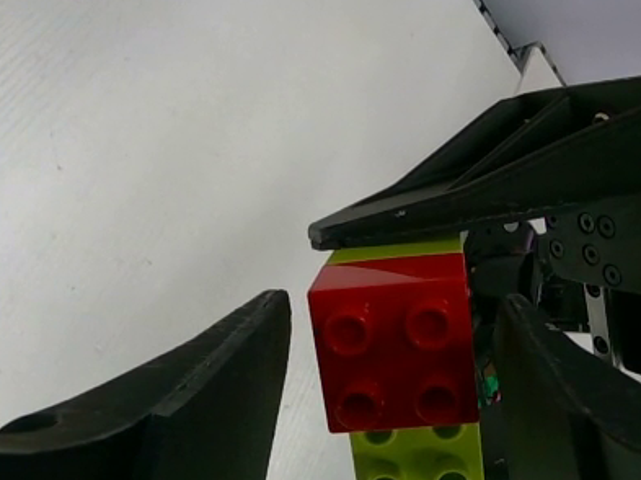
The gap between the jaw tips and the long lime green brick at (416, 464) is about 39 millimetres.
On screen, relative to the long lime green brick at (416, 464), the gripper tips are higher.
